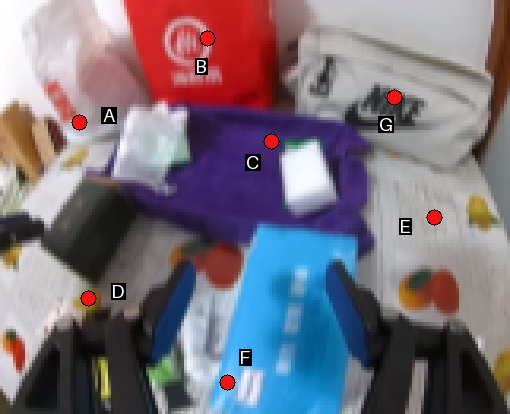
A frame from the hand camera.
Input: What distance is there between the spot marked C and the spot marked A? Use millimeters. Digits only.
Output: 383
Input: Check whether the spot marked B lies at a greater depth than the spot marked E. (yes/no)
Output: Yes
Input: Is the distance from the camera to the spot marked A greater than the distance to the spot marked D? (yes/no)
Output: Yes
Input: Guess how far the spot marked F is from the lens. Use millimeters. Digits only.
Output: 132
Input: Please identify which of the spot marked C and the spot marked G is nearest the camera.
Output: spot marked G
